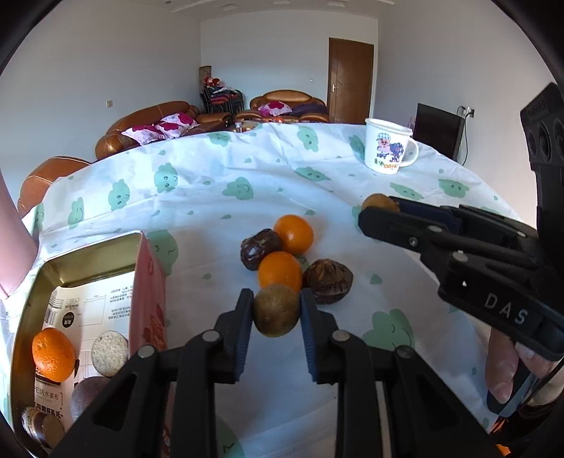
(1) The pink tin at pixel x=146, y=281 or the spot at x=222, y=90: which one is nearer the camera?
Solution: The pink tin at pixel x=146, y=281
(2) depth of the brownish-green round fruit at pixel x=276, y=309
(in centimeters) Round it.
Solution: ~10 centimeters
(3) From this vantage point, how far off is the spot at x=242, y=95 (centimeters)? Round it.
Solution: ~353 centimeters
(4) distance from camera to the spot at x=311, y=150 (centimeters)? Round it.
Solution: ~40 centimeters
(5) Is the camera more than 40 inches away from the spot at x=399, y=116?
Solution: Yes
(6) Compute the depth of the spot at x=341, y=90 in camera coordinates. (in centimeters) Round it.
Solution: ~327 centimeters
